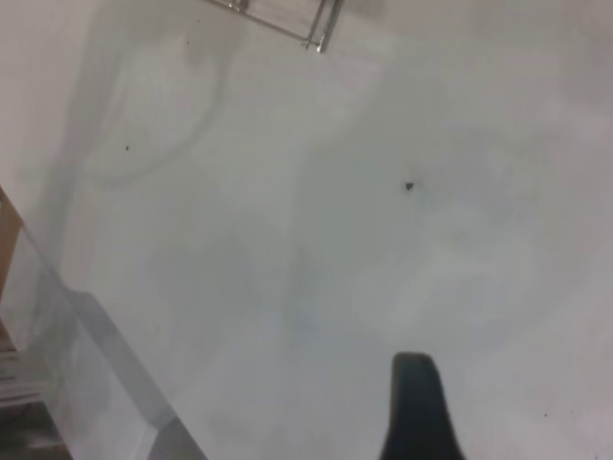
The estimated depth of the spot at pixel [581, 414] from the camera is 257 millimetres.
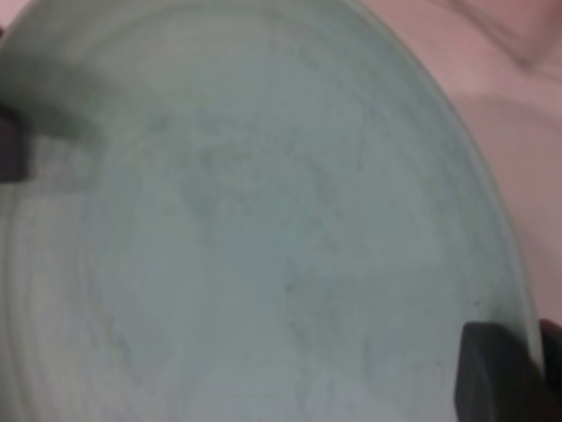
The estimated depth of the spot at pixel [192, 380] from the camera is 184 millimetres.
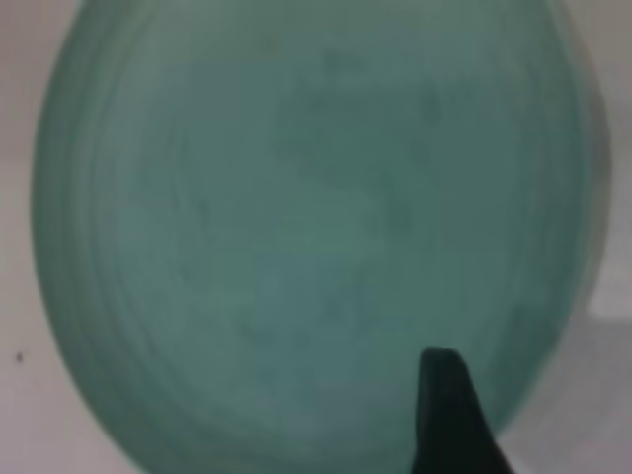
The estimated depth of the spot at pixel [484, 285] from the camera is 171 millimetres.
